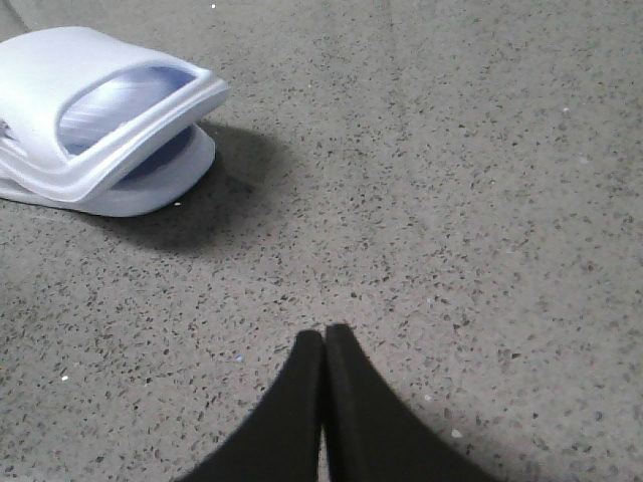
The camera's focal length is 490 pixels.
The range from the camera to the surface at [140, 232] is 27.9 cm.
The surface at [516, 298] sits 19.5 cm from the camera.
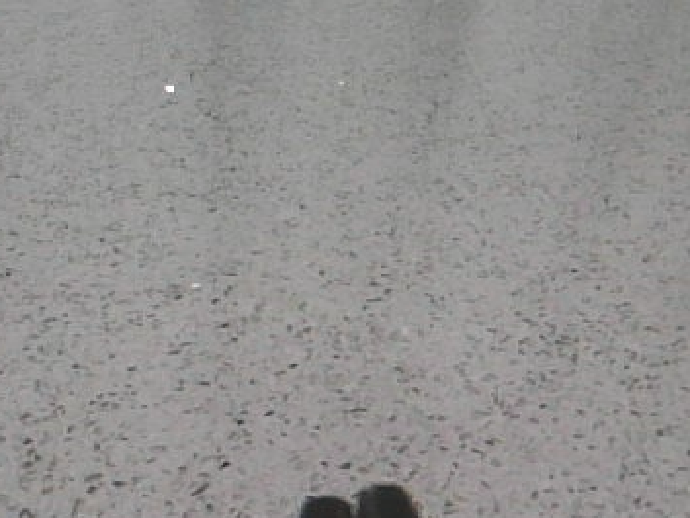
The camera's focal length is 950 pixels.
The range from the camera to the surface at [292, 141] is 36.8 cm.
The surface at [634, 360] sits 24.7 cm from the camera.
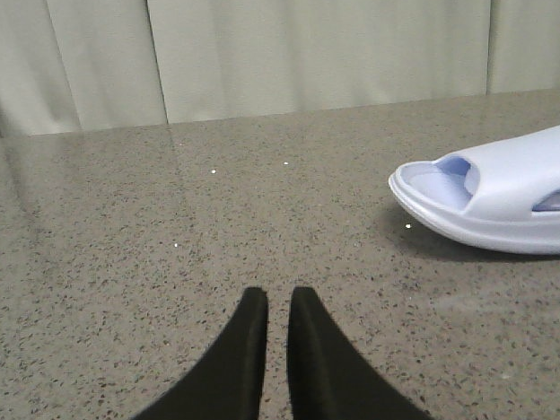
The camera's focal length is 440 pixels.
The range from the camera to the surface at [129, 202] is 39.5 cm.
The surface at [111, 334] sits 24.4 cm from the camera.
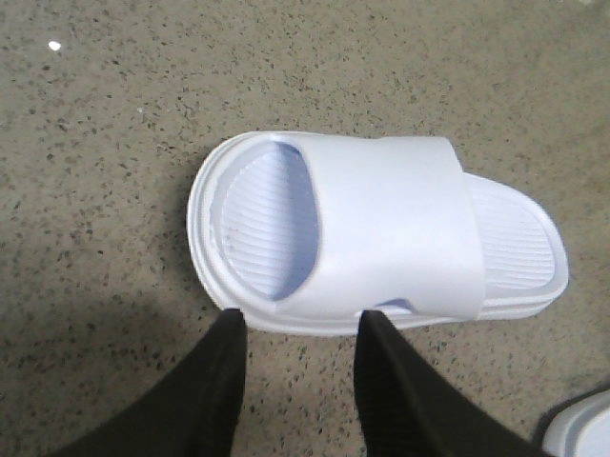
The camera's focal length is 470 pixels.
The range from the camera to the surface at [234, 288] is 17.6 cm.
The surface at [476, 61] sits 38.8 cm from the camera.
